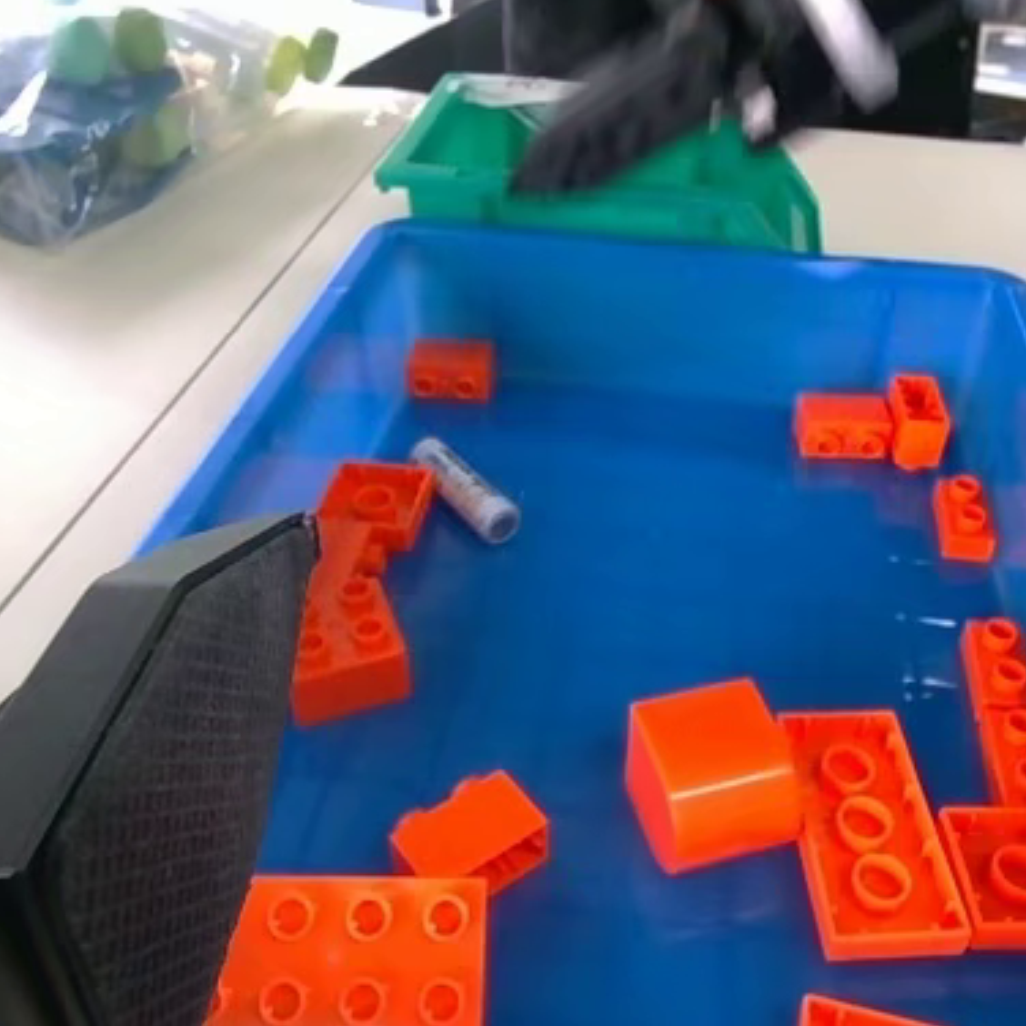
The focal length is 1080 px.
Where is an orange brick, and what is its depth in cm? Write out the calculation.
Location: (713, 792)
Opposite edges: (688, 692), (729, 856)
Size in the image = √((729 − 688)² + (856 − 692)²) = 169 px
Physical size ≈ 3.6 cm
Distance from the camera = focal length × physical size ÷ size in the image = 1080 × 3.6 ÷ 169 = 23.0 cm
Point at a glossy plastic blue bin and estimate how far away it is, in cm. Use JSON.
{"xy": [683, 558], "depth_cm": 32.3}
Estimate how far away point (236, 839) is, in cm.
7.8
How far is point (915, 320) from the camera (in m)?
0.372
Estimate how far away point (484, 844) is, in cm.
22.9
